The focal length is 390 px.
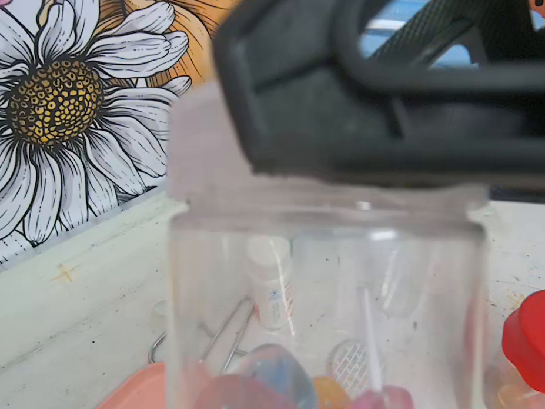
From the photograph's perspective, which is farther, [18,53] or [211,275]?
[18,53]

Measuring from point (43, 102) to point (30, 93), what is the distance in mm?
14

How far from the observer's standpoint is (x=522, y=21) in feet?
0.344

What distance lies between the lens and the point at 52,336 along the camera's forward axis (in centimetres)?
41.0

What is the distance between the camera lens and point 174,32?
1.771 feet

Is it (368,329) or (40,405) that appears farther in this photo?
(40,405)

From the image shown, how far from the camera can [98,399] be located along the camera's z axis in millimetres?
354

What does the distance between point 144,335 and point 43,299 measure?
5.06 inches

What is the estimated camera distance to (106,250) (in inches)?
19.56

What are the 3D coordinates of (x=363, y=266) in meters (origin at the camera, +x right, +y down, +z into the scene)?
(0.013, 0.009, 0.056)

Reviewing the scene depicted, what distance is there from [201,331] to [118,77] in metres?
0.513

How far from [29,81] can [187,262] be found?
48.3 centimetres

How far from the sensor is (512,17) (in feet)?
0.345

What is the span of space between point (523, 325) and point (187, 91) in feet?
1.614

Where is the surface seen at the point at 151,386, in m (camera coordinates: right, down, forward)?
(-0.104, 0.152, 0.353)

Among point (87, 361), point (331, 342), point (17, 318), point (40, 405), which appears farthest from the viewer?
point (17, 318)

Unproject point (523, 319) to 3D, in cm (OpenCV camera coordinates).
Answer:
(17.4, 7.5, 24.9)

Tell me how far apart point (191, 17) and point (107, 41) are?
109 mm

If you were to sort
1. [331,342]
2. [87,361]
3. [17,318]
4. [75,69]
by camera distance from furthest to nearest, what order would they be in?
[75,69] → [17,318] → [87,361] → [331,342]

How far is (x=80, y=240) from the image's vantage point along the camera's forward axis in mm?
515

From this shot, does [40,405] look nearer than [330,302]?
No

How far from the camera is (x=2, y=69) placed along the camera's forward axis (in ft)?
1.474

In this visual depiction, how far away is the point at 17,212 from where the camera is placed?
512 millimetres
